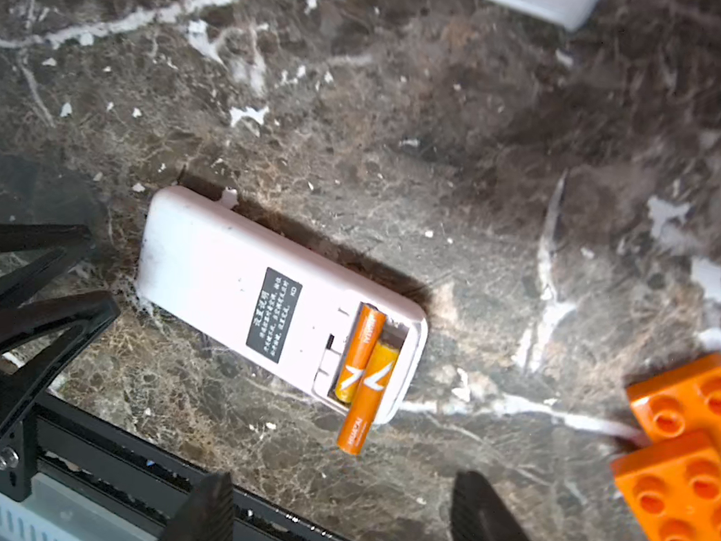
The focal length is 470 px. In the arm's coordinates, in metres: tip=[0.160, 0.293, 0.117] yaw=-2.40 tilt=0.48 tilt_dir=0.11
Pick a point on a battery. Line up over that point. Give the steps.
Battery: pixel (369, 325)
Going straight down, the gripper lands at: (425, 331)
Error right in the image ≈ -0.021 m
Error up in the image ≈ 0.000 m
Image right, in the arm's axes = (cos(yaw), sin(yaw)) = (cos(-2.40), sin(-2.40)) = (-0.737, -0.675)
Image up, in the arm's axes = (-sin(yaw), cos(yaw)) = (0.675, -0.737)
Move = error right × image right + error up × image up = -0.021 × (-0.737, -0.675) + 0.000 × (0.675, -0.737) = (0.015, 0.014) m
New position = tip + move = (0.160, 0.293) + (0.015, 0.014) = (0.175, 0.307) m
Length of the move = √(0.015² + 0.014²) = 0.021 m
Lined up already (within 0.02 m)? 0.021 ≥ 0.02, so no
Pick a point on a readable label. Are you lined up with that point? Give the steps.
Readable label: pixel (277, 301)
Going straight down, the gripper lands at: (425, 331)
Error right in the image ≈ -0.060 m
Error up in the image ≈ 0.005 m
Image right, in the arm's axes = (cos(yaw), sin(yaw)) = (cos(-2.40), sin(-2.40)) = (-0.737, -0.675)
Image up, in the arm's axes = (-sin(yaw), cos(yaw)) = (0.675, -0.737)
Move = error right × image right + error up × image up = -0.060 × (-0.737, -0.675) + 0.005 × (0.675, -0.737) = (0.048, 0.037) m
New position = tip + move = (0.160, 0.293) + (0.048, 0.037) = (0.208, 0.330) m
Length of the move = √(0.048² + 0.037²) = 0.061 m
Lined up (within 0.02 m)? 0.061 ≥ 0.02, so no
